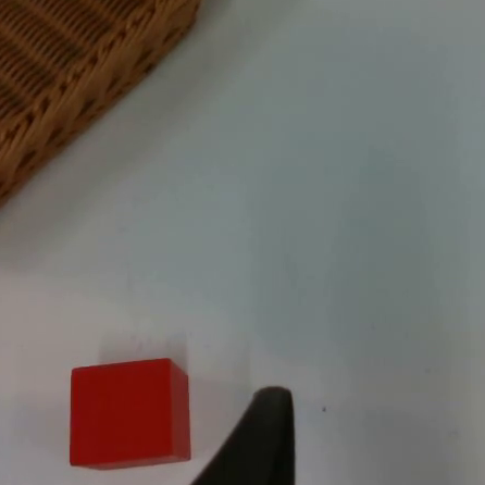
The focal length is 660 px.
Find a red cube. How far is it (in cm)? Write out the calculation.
Pixel: (129, 407)
Edges: (71, 415), (188, 412)
Size in the image = sqrt((188 - 71)^2 + (415 - 412)^2) = 117 px
True size ≈ 6.0 cm
Depth = focal length * true size / size in the image = 660 * 6.0 / 117 = 33.8 cm
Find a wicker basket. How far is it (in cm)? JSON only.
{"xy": [66, 42], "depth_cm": 44.7}
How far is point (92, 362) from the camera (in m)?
0.38
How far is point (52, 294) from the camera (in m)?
0.40
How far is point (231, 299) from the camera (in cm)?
39.8
